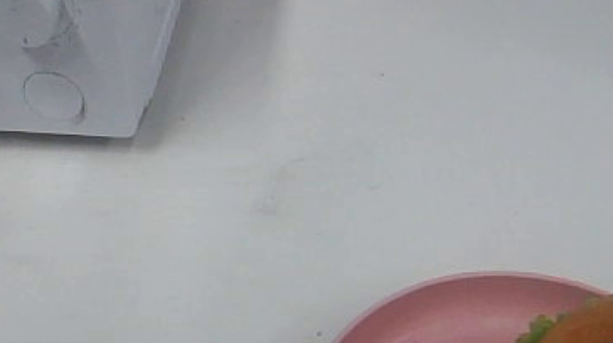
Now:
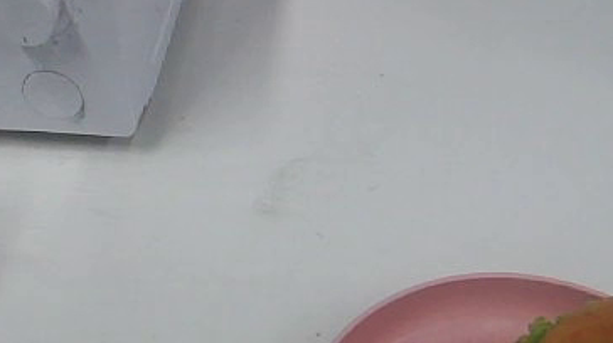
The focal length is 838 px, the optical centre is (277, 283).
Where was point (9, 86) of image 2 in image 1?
[9, 87]
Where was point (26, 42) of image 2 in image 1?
[26, 44]
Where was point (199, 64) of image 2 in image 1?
[199, 65]
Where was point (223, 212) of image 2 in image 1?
[223, 212]
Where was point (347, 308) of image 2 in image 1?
[348, 307]
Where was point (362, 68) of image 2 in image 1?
[362, 67]
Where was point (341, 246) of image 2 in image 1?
[341, 245]
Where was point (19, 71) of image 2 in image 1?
[19, 72]
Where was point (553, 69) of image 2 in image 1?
[553, 68]
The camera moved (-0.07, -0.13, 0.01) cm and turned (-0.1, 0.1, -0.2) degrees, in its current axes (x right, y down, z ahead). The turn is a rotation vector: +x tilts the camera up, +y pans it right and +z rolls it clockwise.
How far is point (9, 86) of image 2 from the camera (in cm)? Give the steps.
Match in image 1: (9, 87)
Lens distortion: small
Without the rotation = (9, 87) rotated by (0.1, -0.1, 0.2) degrees = (8, 84)
Shift in y = 84 - 86 = -2 px, too small to triangulate
Depth by eye ~ 50.2 cm
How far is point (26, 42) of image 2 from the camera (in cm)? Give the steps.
Match in image 1: (26, 44)
Lens distortion: small
Without the rotation = (26, 44) rotated by (0.1, -0.1, 0.2) degrees = (25, 41)
Shift in x = 25 - 26 = -1 px, too small to triangulate
Depth by eye ~ 45.7 cm
